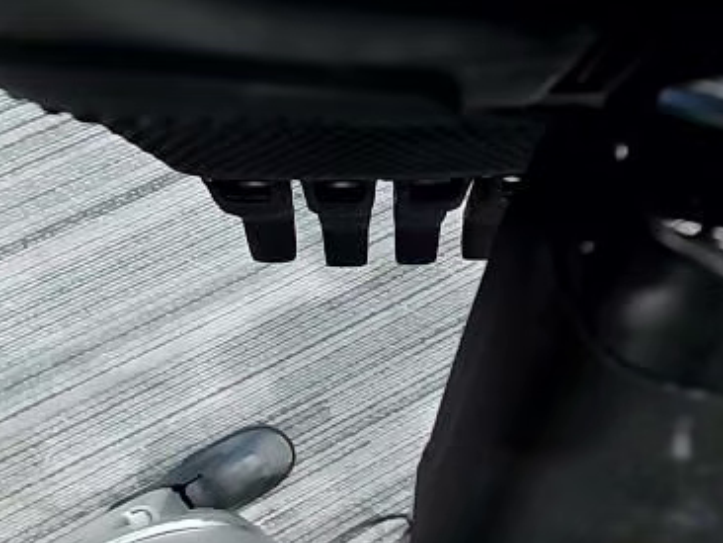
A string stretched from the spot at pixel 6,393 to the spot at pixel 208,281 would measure 20 cm.
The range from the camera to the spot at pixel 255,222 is 14 cm.
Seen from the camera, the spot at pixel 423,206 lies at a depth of 13 cm.
